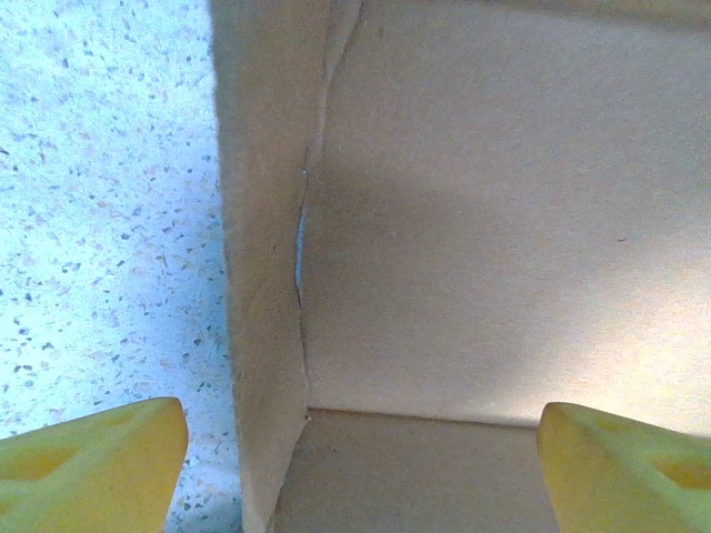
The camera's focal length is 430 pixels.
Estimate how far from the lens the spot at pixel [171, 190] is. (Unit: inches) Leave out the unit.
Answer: 7.3
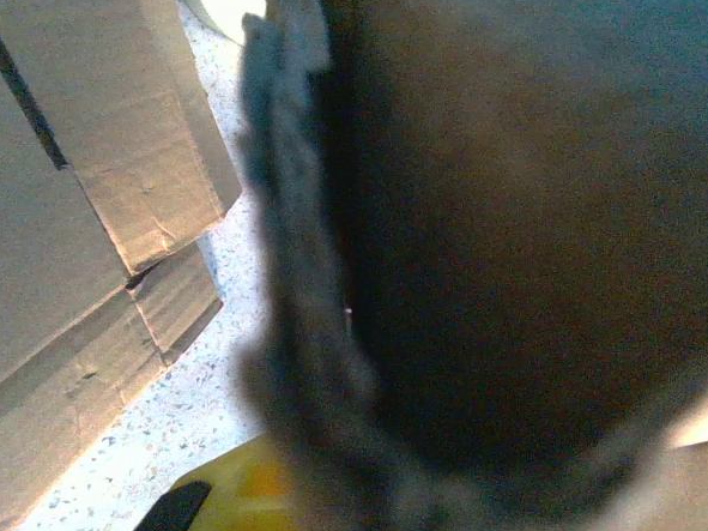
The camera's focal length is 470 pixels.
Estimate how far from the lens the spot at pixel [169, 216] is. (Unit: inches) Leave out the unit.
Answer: 8.3
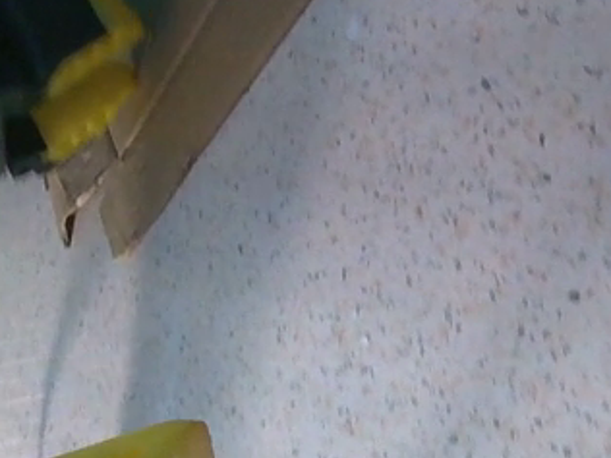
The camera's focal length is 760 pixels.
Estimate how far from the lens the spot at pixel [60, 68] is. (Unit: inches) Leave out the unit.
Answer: 13.4
